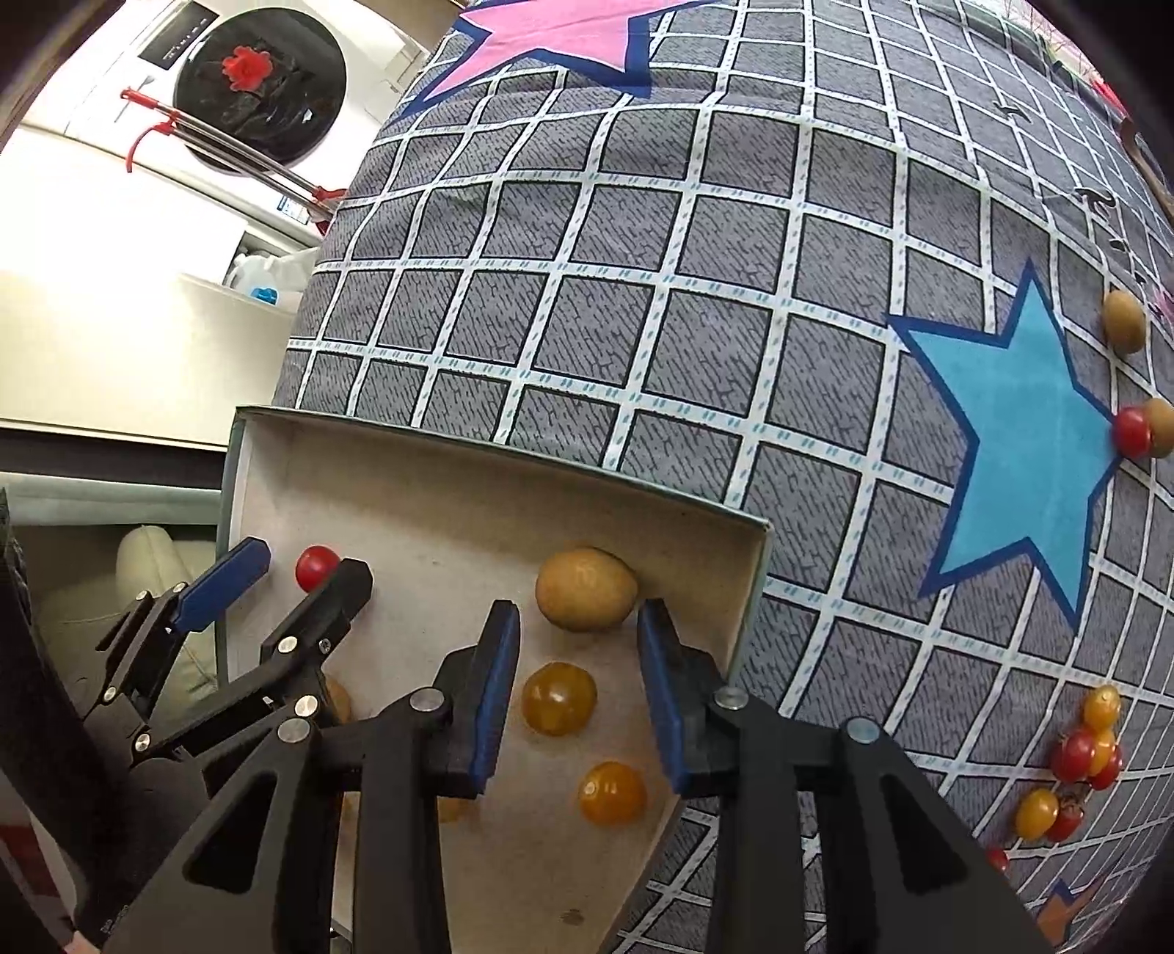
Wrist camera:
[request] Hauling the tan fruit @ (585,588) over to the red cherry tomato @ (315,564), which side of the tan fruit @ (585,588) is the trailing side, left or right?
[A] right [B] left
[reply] A
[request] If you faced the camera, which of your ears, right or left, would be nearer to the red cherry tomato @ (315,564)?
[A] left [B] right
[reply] B
